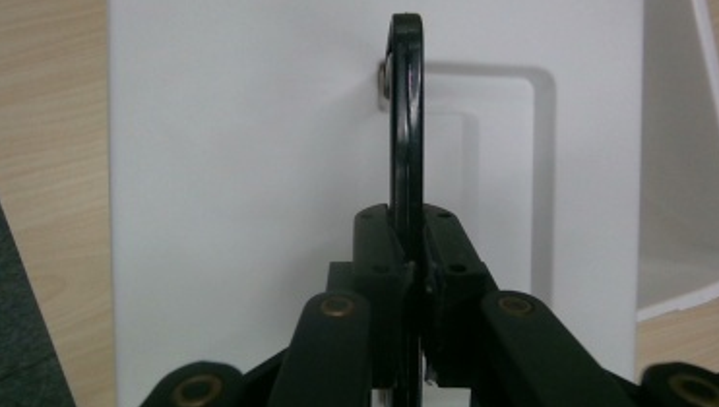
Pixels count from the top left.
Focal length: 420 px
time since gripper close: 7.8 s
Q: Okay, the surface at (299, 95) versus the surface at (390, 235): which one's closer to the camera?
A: the surface at (390, 235)
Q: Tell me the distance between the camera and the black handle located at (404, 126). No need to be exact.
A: approx. 90 millimeters
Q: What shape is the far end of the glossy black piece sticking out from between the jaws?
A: Its far end is rounded.
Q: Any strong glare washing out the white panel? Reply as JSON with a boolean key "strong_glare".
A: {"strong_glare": false}
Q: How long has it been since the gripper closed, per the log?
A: 7.8 s
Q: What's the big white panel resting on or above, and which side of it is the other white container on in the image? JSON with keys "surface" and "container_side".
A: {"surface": "light wood-grain surface", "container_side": "right"}
